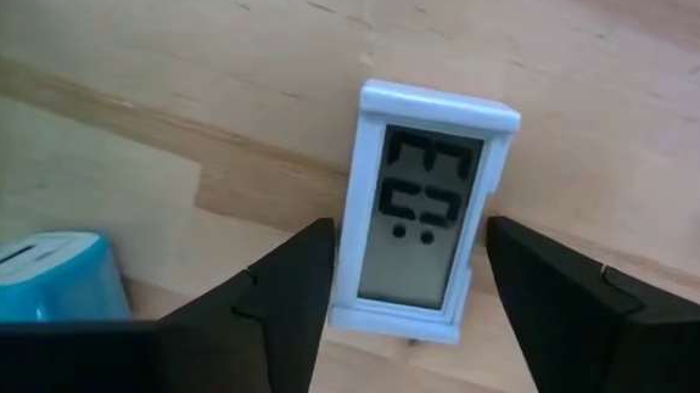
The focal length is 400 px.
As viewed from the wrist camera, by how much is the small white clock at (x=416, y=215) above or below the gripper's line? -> Move 0.013 metres up.
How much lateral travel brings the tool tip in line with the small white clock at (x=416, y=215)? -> 0.003 metres left or so.
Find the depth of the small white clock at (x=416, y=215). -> The camera is 0.094 metres from the small white clock at (x=416, y=215).
